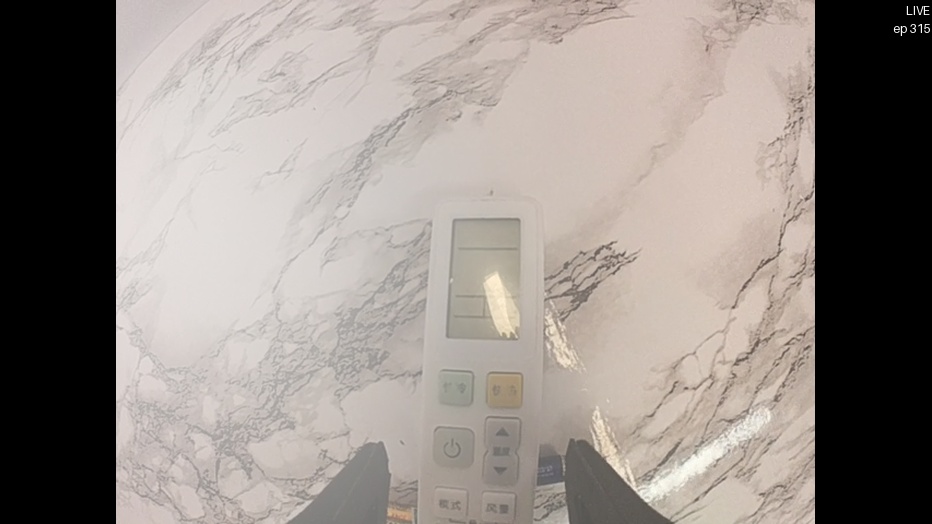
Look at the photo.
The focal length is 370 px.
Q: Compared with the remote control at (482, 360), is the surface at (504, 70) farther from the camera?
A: yes
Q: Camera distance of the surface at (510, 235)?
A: 0.112 m
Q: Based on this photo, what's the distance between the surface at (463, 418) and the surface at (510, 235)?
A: 0.056 m
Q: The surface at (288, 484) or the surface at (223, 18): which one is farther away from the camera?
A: the surface at (223, 18)
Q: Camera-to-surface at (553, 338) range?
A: 0.126 m
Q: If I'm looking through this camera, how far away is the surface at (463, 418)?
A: 0.100 m
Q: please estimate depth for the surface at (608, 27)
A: 0.140 m
